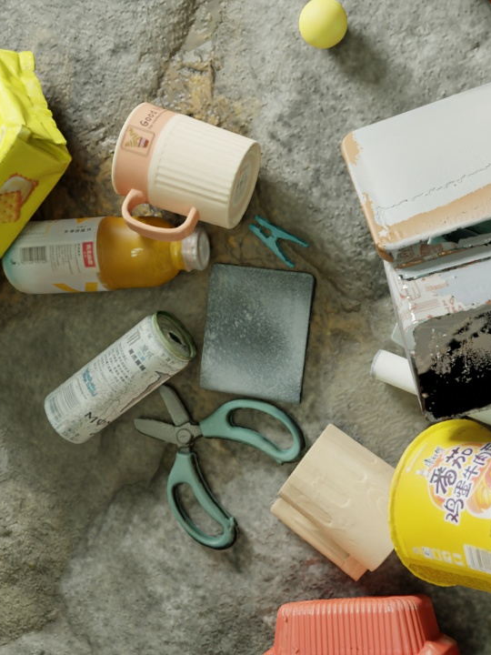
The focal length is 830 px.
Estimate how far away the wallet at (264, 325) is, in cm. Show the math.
Opposite edges: (263, 268), (248, 396)
Actual size ≈ 11.8 cm
Size in the image = sqrt((263 - 248)^2 + (396 - 268)^2) = 129 px
Depth = focal length * actual size / size in the image = 830 * 11.8 / 129 = 75.9 cm
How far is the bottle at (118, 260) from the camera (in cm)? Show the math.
Opposite edges: (2, 260), (209, 247)
Actual size ≈ 18.9 cm
Size in the image = sqrt((209 - 2)^2 + (260 - 247)^2) = 207 px
Depth = focal length * actual size / size in the image = 830 * 18.9 / 207 = 75.8 cm
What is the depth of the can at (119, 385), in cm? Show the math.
Opposite edges: (54, 430), (184, 327)
Actual size ≈ 15.5 cm
Size in the image = sqrt((184 - 54)^2 + (430 - 327)^2) = 166 px
Depth = focal length * actual size / size in the image = 830 * 15.5 / 166 = 77.5 cm
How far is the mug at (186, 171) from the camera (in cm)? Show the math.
Opposite edges: (111, 169), (259, 169)
Actual size ≈ 12.7 cm
Size in the image = 259 - 111 = 148 px
Depth = focal length * actual size / size in the image = 830 * 12.7 / 148 = 71.2 cm
